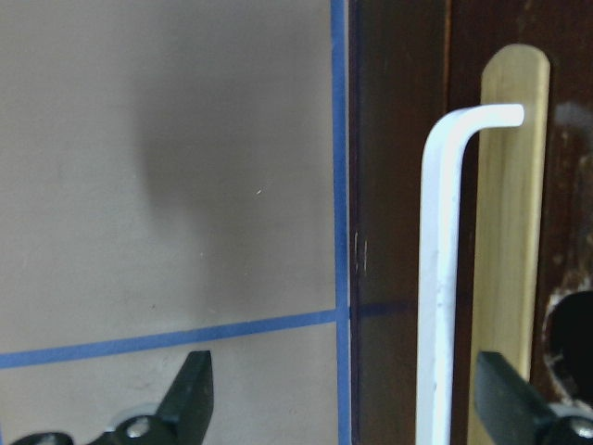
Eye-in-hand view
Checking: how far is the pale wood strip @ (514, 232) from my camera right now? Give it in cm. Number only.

16.1

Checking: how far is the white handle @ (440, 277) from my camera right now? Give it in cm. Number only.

16.4

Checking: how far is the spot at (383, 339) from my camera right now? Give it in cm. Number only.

28.9

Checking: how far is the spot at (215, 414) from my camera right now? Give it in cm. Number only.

32.9

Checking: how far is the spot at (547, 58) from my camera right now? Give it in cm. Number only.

14.7

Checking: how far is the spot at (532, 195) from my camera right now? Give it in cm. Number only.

15.2

